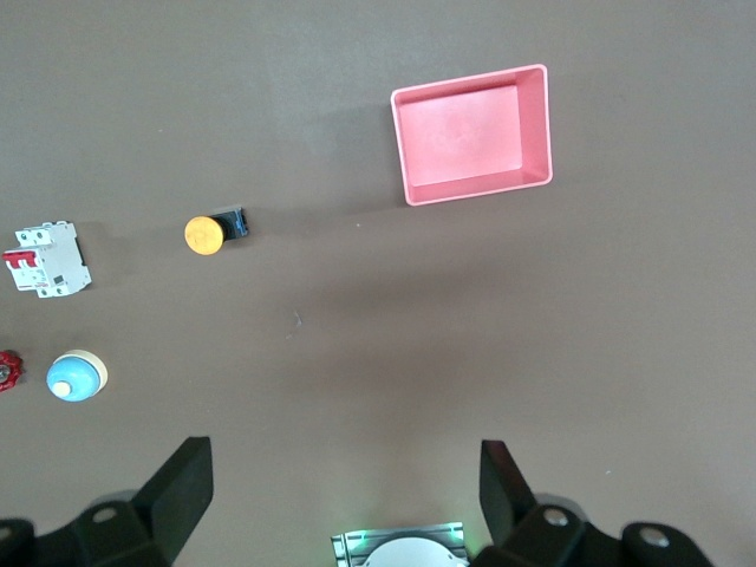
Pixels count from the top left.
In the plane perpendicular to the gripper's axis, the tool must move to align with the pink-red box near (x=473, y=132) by 114 millimeters right and 185 millimeters up.
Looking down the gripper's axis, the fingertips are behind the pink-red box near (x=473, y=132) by 354 millimeters.
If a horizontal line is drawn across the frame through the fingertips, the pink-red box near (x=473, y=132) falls above it.
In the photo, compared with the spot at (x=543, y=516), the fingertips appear higher.
